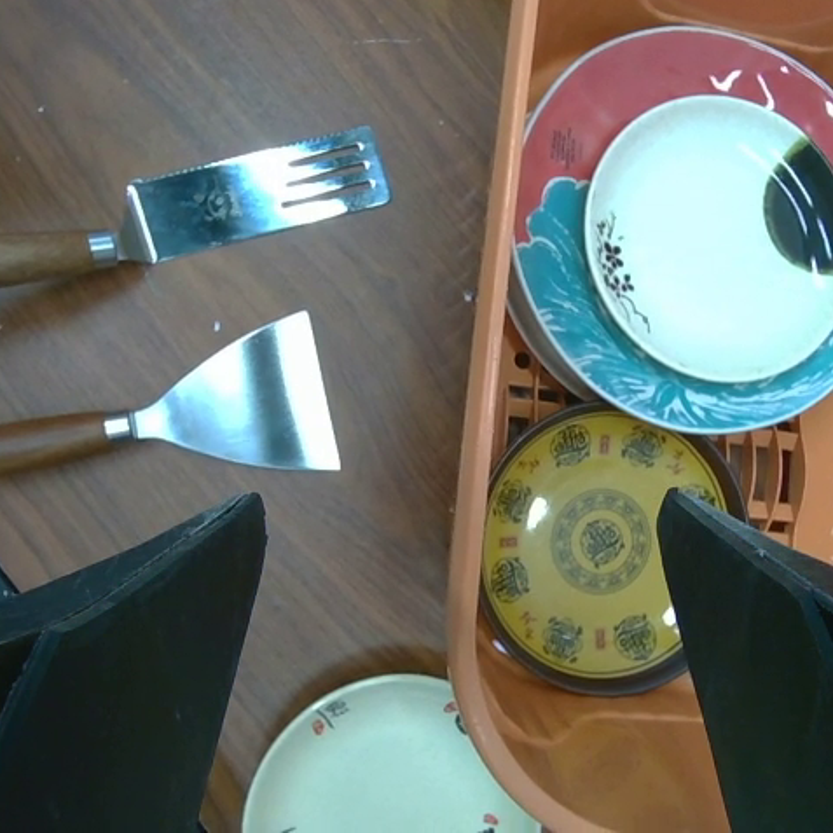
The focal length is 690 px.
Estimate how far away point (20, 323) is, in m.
0.36
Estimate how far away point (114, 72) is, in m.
0.38
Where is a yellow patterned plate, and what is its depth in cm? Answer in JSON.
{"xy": [592, 547], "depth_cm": 36.0}
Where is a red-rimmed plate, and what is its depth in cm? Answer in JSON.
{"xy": [564, 257], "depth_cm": 35.1}
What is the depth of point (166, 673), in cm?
10.1
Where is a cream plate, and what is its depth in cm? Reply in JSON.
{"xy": [715, 240], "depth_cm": 36.4}
